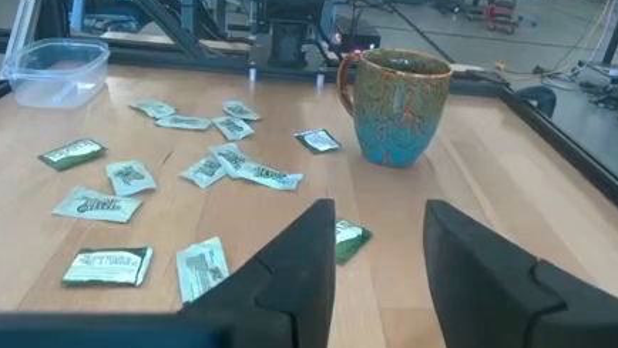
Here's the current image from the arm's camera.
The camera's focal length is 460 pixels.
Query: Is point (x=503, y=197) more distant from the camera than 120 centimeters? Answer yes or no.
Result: no
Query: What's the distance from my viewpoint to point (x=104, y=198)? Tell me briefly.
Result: Around 41.4 centimeters.
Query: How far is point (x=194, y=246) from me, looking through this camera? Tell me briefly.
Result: 36.7 centimeters.
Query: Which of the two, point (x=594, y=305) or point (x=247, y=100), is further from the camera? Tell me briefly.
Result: Point (x=247, y=100), I'd say.
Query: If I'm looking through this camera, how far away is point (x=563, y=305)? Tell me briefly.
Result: Estimated at 5.9 centimeters.
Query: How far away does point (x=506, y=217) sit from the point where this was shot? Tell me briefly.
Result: 44.5 centimeters or so.
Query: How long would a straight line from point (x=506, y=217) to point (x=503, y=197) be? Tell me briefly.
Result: Estimated: 4.0 centimeters.
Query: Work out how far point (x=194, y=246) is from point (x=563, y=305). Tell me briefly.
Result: Best guess: 33.4 centimeters.
